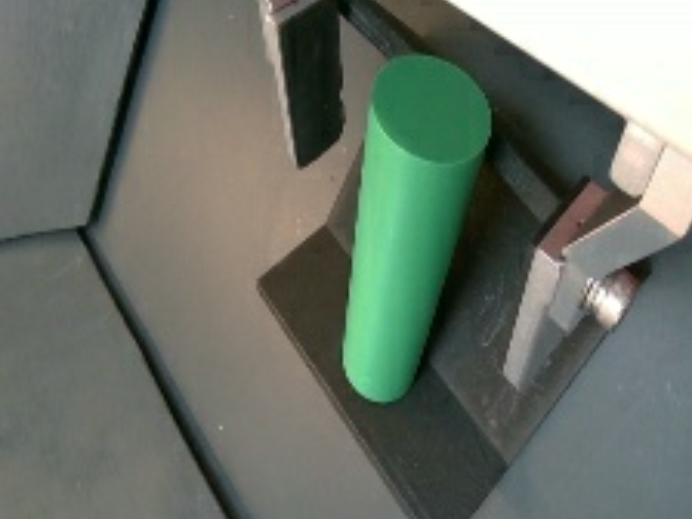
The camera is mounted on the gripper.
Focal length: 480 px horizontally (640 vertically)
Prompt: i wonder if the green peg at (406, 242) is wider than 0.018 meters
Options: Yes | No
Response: Yes

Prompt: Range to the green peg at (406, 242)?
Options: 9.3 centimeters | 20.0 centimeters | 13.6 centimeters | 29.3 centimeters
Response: 13.6 centimeters

